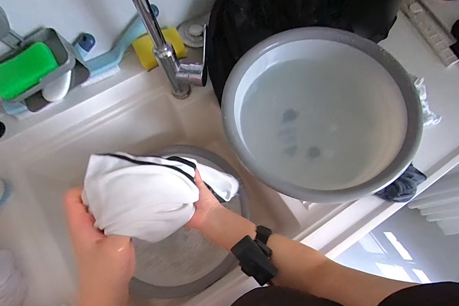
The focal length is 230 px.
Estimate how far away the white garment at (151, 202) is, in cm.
40.0
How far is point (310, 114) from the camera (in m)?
0.43
